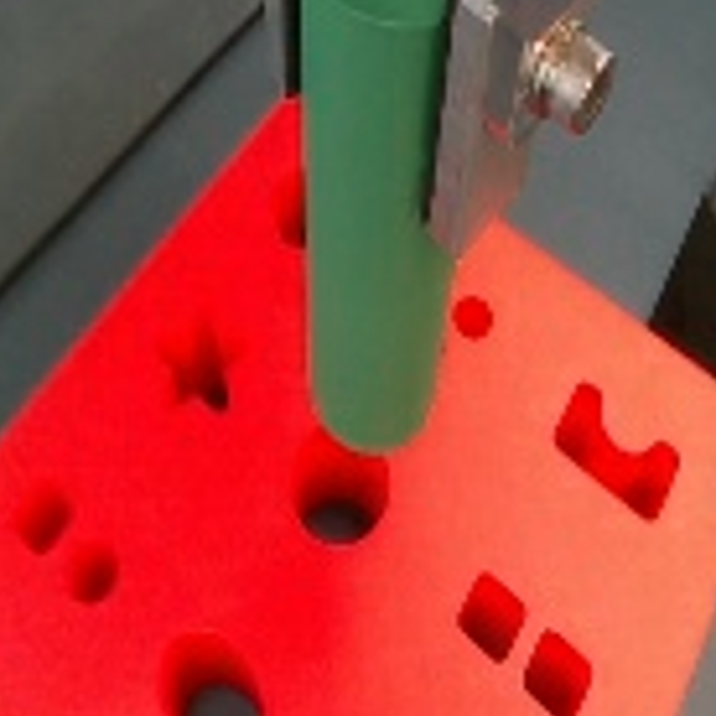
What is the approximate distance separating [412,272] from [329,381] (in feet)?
0.129

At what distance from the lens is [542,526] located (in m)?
0.287

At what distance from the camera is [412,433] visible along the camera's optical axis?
0.200 m

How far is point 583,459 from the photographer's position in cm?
32.6

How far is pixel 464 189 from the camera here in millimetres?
128

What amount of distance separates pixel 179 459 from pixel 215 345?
0.051 metres

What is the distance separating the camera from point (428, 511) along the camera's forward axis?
0.945ft

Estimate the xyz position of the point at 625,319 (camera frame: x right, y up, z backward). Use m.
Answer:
(0.105, 0.012, -0.322)

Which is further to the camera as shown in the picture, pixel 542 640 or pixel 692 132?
pixel 692 132

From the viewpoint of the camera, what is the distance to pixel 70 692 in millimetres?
261

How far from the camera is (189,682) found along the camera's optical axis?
0.970ft

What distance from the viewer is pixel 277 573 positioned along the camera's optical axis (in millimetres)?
278

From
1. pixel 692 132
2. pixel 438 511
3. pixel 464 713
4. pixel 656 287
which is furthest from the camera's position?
pixel 692 132

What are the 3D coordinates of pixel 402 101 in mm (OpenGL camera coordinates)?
(7, 30, -127)

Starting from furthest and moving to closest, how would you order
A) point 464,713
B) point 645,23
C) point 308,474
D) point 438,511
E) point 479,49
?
point 645,23
point 308,474
point 438,511
point 464,713
point 479,49

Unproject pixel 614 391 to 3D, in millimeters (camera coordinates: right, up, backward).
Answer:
(96, -9, -309)

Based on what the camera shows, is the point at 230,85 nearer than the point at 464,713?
No

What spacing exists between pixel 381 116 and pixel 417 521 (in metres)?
0.174

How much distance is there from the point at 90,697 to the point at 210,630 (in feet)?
0.131

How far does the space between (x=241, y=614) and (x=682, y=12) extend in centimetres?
36.9

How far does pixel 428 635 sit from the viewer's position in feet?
0.891

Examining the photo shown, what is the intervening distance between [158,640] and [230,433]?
0.060 m

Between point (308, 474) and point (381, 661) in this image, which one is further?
point (308, 474)
